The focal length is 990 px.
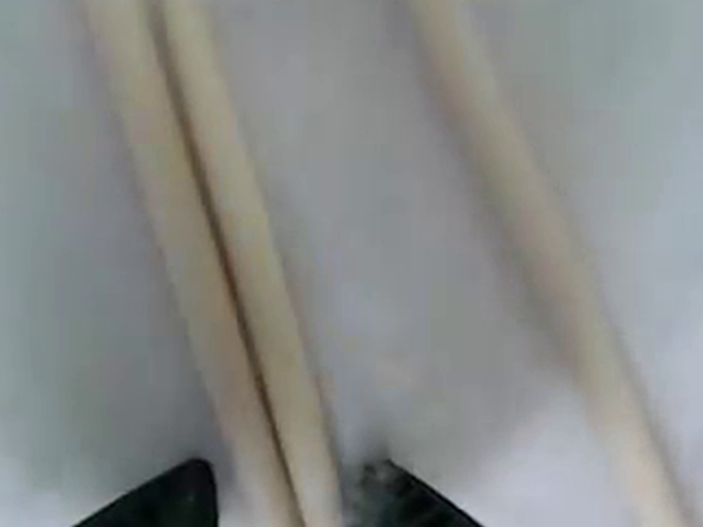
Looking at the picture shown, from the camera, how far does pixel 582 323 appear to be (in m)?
0.144

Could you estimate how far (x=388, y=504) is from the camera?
4.88 inches

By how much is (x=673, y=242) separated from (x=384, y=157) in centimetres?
4.4

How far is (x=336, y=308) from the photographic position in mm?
137

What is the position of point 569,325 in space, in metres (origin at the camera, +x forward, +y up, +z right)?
(0.145, -0.009, 0.030)

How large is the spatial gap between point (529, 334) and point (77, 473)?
0.221 ft

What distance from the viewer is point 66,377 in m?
0.129

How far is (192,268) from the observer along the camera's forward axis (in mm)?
129

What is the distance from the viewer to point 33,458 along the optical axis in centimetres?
13.1

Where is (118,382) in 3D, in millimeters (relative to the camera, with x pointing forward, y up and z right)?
(131, -16, -32)

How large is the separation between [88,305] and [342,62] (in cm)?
4.6

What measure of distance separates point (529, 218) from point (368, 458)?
4.1cm

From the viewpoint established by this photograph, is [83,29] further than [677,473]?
No

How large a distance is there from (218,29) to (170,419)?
0.052 metres

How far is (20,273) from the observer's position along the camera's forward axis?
124 mm

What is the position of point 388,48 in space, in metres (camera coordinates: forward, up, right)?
(0.130, 0.027, 0.004)

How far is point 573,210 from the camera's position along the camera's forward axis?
141 millimetres

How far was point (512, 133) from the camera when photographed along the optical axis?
0.440 feet
